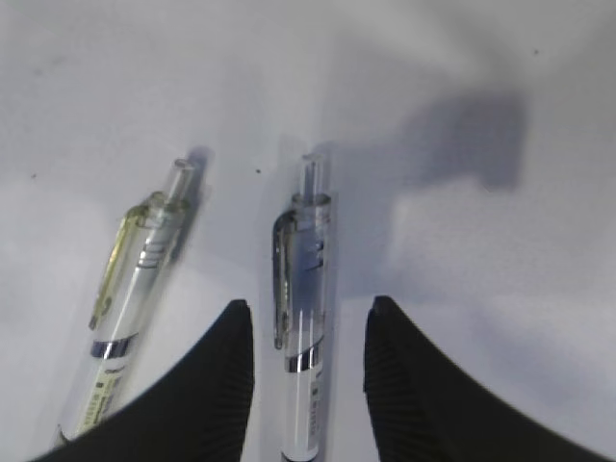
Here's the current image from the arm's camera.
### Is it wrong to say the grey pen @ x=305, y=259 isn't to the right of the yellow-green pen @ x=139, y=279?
yes

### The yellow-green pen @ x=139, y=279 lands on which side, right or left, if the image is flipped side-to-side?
right

